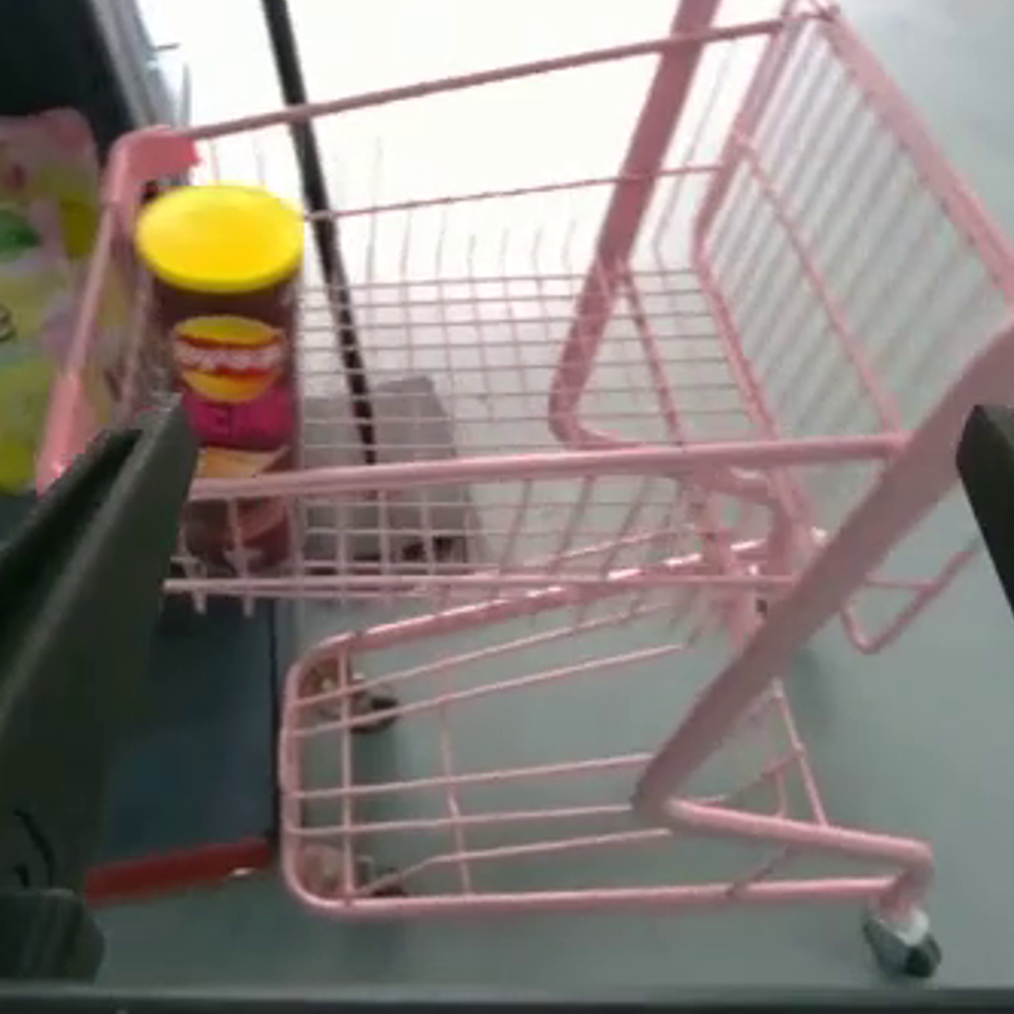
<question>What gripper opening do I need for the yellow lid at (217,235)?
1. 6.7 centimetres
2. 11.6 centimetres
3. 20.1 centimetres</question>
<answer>1</answer>
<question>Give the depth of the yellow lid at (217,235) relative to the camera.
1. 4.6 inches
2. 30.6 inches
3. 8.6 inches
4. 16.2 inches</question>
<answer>4</answer>
